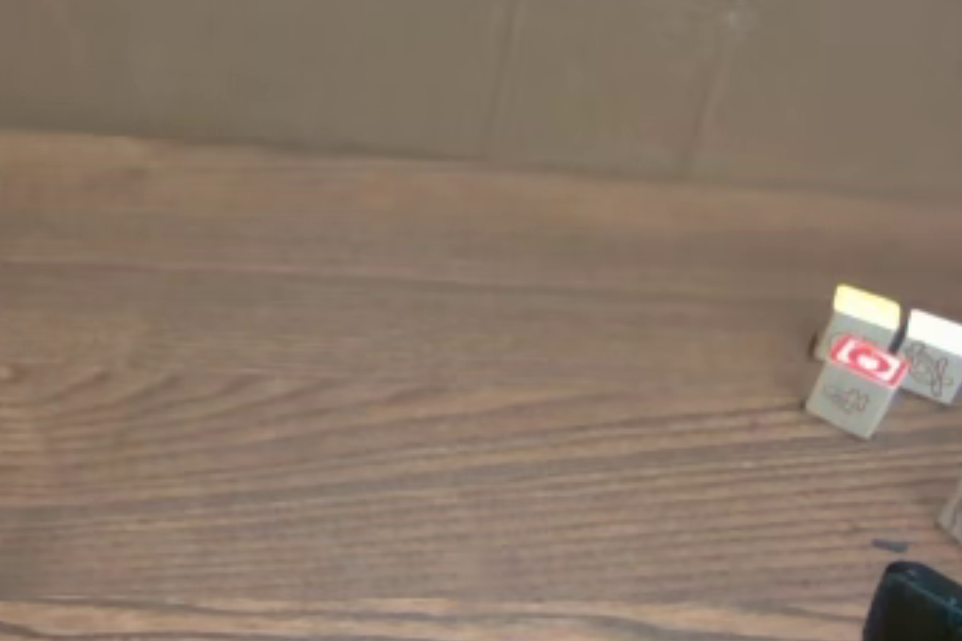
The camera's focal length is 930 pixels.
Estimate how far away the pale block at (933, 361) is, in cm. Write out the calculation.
Real size: about 3.8 cm
Opposite edges: (922, 393), (949, 321)
Size in the image = sqrt((949 - 922)^2 + (393 - 321)^2) = 77 px
Depth = focal length * real size / size in the image = 930 * 3.8 / 77 = 45.9 cm
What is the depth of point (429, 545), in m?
0.327
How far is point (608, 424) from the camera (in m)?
0.399
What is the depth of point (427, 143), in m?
0.627
